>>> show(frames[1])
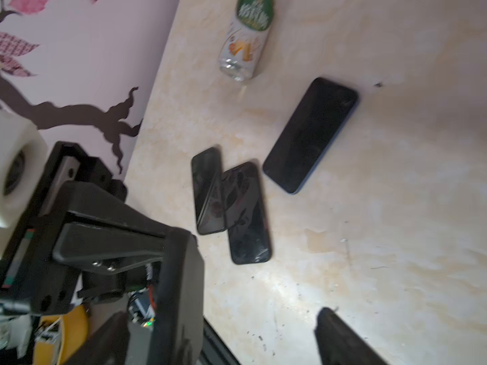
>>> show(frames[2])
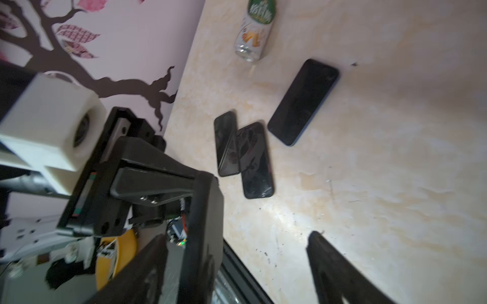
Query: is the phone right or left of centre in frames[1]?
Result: right
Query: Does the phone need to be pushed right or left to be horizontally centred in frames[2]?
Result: left
